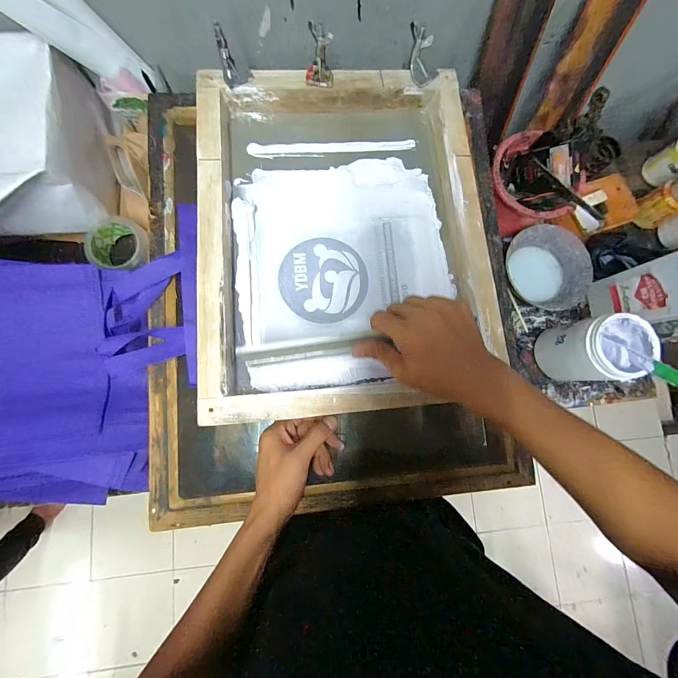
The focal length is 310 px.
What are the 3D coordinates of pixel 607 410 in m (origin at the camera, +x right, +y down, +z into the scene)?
(1.260, 0.337, 1.470)

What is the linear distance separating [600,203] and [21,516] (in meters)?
1.969

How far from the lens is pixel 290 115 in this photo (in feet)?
1.495

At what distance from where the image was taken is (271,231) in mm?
421

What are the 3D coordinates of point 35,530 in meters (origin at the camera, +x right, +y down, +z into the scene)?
(-1.024, 0.647, 1.058)

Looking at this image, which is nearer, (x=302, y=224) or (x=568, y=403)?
(x=302, y=224)

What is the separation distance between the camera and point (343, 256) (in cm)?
42.6

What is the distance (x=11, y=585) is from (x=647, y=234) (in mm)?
2237

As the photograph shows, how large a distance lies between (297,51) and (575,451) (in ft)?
2.201

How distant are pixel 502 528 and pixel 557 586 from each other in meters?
0.284

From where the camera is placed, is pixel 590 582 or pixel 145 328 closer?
pixel 145 328

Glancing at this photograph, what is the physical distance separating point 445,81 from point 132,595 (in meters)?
1.825

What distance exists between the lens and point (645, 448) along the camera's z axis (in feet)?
4.653

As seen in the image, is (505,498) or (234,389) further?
(505,498)

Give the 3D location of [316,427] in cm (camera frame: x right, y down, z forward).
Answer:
(-2.4, 9.7, 34.5)

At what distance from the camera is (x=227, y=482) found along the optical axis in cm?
52.3

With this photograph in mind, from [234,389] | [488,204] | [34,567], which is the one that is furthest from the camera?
[34,567]

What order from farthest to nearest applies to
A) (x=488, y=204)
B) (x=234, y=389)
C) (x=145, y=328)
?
(x=488, y=204) → (x=145, y=328) → (x=234, y=389)

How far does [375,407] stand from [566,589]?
1.613 meters

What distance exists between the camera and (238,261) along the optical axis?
404 mm

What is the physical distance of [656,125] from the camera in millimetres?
753

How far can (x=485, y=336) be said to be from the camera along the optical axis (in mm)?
379

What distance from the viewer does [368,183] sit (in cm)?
44.0
